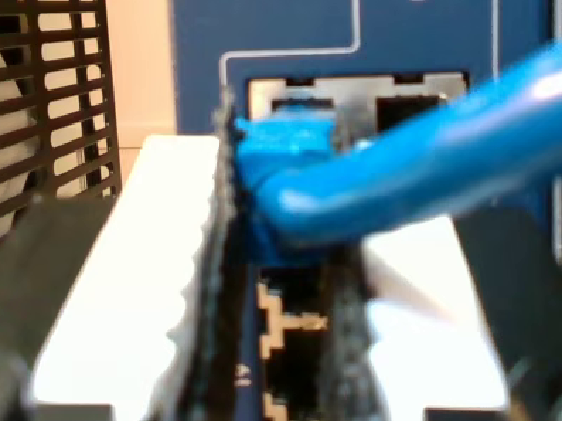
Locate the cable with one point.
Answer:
[510, 132]

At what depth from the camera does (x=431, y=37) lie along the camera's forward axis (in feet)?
0.338

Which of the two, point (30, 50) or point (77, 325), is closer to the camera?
point (77, 325)

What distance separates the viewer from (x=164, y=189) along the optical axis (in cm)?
9.6

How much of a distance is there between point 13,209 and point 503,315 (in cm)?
36.2

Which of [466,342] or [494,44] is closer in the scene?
[466,342]

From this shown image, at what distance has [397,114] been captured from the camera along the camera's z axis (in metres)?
0.106

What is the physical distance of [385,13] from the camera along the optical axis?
103 millimetres

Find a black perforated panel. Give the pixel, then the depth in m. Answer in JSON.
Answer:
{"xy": [16, 47], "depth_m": 0.411}

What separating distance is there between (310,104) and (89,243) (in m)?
0.035

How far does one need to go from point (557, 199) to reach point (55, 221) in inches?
2.25

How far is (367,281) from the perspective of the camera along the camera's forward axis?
81 mm

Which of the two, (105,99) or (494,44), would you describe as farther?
(105,99)

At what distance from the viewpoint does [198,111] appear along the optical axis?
4.31 inches

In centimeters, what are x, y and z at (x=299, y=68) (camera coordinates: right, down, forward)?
(0.2, -1.8, 10.6)

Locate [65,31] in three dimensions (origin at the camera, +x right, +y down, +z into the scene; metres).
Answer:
(-0.118, -0.098, 0.474)

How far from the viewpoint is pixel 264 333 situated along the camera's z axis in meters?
0.115

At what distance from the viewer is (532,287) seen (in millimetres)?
80

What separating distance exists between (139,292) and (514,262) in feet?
0.118
